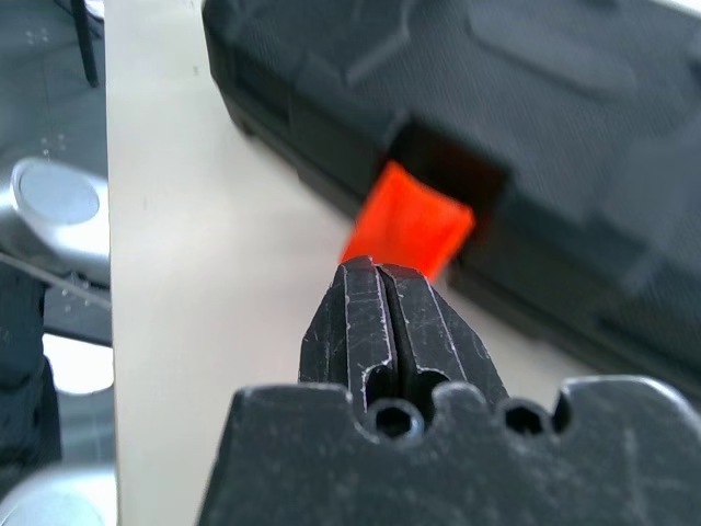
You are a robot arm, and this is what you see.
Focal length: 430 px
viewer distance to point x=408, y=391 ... 6.3 centimetres.
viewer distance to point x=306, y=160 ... 15.7 centimetres.
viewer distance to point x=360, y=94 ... 12.8 centimetres.
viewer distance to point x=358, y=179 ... 14.1 centimetres.
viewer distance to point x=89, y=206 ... 35.8 centimetres.
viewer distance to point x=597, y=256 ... 10.4 centimetres.
